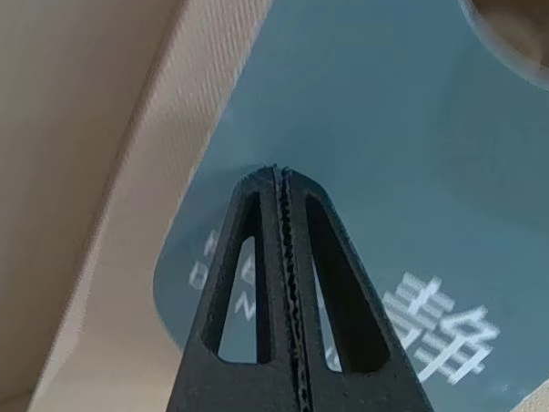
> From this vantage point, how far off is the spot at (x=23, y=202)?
78.6 centimetres.
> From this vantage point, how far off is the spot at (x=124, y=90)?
78.7 centimetres.
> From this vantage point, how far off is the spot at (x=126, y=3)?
69.9 centimetres.
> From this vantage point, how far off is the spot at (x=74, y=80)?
71.8 centimetres.
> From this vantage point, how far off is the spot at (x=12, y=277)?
86.7 centimetres.
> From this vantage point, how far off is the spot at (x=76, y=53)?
69.4 centimetres.
